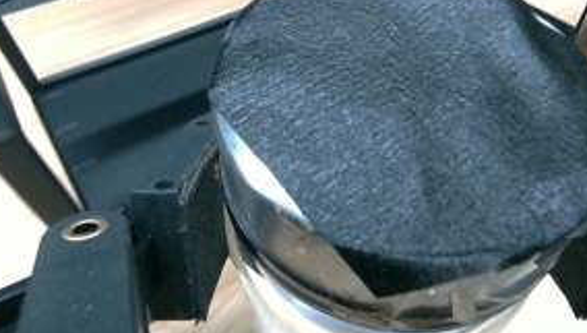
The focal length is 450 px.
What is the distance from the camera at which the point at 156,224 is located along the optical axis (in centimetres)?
7.8

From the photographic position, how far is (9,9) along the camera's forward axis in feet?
5.28

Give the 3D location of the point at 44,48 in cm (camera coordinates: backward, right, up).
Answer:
(-39.4, -20.8, 10.0)

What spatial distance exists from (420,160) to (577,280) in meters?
0.05

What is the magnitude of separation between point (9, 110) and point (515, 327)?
233 mm

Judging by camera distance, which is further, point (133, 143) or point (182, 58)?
point (182, 58)

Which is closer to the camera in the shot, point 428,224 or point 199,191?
point 428,224

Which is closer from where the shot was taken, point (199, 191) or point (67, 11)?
point (199, 191)

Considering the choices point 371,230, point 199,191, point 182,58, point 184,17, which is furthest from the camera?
point 184,17

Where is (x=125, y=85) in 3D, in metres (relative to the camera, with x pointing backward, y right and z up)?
(-0.335, -0.120, 0.059)

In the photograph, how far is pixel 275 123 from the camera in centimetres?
6.0

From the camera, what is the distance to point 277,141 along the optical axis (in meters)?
0.06

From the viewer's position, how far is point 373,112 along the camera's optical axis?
0.06m

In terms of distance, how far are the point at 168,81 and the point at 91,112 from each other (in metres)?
0.06

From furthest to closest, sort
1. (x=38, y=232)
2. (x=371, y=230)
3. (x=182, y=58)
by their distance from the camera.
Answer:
(x=182, y=58) → (x=38, y=232) → (x=371, y=230)

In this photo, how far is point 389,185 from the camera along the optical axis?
5.5 centimetres

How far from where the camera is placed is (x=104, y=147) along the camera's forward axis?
29.7cm

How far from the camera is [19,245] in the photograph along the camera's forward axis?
0.891 ft

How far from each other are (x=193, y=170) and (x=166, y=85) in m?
0.27

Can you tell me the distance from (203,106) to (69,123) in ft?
0.29

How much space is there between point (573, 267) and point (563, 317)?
0.17 metres

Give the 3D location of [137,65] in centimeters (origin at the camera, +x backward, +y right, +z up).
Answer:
(-35.1, -11.8, 7.8)

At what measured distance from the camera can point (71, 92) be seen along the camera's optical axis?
0.34 meters
